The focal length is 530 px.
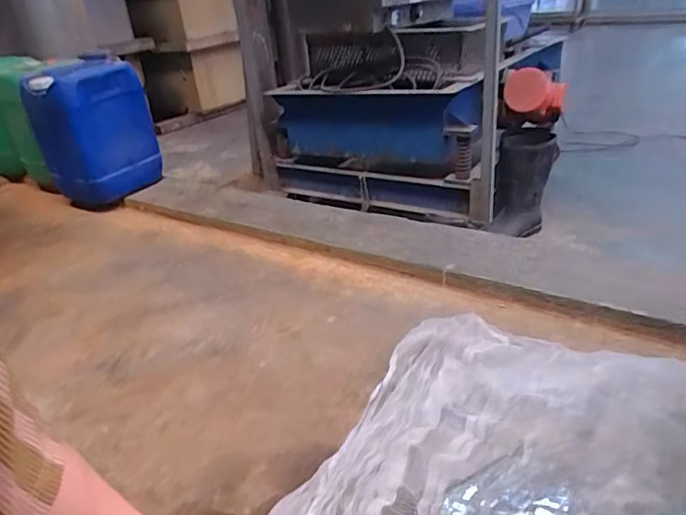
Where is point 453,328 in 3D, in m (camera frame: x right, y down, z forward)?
(0.134, 0.086, 0.643)

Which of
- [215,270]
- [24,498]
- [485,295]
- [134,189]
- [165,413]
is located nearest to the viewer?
[24,498]

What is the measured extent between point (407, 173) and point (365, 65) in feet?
1.419

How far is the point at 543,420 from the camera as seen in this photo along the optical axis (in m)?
0.523

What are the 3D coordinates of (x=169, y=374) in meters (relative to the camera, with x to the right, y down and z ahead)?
(-0.318, 0.215, 0.975)

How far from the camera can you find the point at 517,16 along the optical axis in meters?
1.723

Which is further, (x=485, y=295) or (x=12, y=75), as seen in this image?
(x=12, y=75)

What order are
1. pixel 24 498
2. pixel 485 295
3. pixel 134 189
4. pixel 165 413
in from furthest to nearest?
pixel 134 189, pixel 485 295, pixel 165 413, pixel 24 498

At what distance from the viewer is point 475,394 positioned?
0.587 meters

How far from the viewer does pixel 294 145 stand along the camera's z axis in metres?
1.722

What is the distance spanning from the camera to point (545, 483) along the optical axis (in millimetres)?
562

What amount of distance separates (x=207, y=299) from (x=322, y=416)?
1.522 ft

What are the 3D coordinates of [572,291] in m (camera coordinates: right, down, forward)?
(0.482, 0.072, 1.116)

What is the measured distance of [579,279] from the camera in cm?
111.7

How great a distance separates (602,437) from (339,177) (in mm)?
1250

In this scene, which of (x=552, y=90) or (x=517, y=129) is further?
(x=517, y=129)

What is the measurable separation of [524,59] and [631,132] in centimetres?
85.5

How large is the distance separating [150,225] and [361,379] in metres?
0.945

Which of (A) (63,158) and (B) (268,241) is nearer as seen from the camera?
(B) (268,241)

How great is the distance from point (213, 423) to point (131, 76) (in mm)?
1225

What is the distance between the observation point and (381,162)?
5.166 feet

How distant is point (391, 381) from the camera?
596 millimetres

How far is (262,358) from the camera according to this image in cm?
101.5
